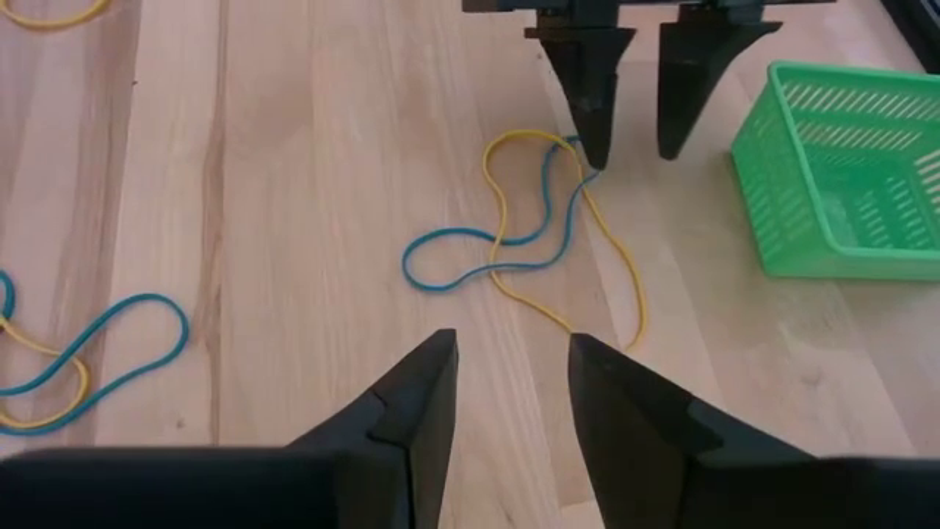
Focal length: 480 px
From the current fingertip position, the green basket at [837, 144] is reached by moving 8.6 inches to the right, 0.9 inches up and 8.2 inches forward.
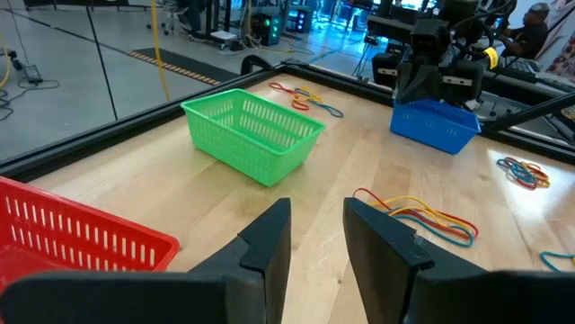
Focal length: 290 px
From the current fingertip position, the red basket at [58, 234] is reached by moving 6.8 inches to the left, 2.3 inches down and 3.0 inches forward.
